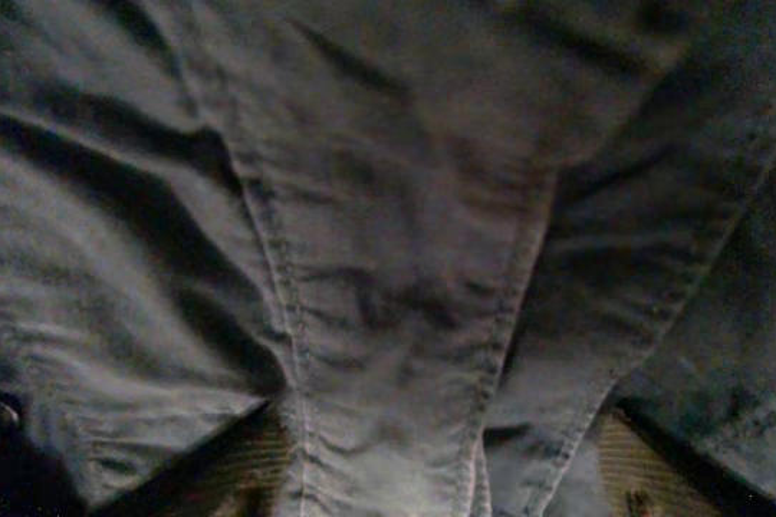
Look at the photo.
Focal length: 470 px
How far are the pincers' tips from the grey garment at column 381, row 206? approximately 50 mm
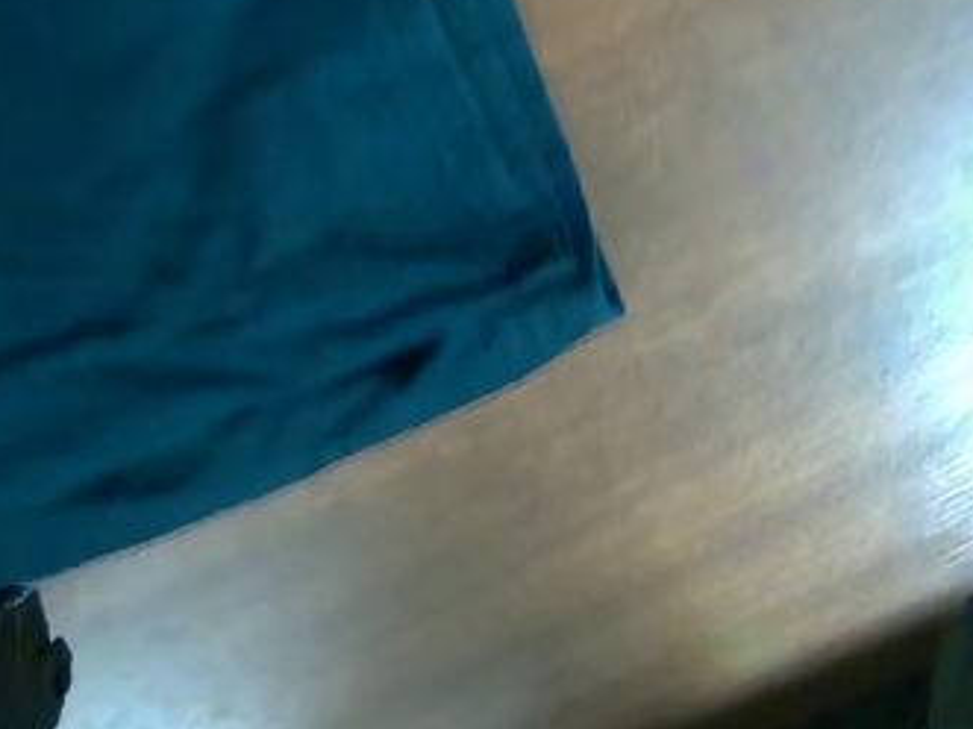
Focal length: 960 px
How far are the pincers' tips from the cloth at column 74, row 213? approximately 225 mm
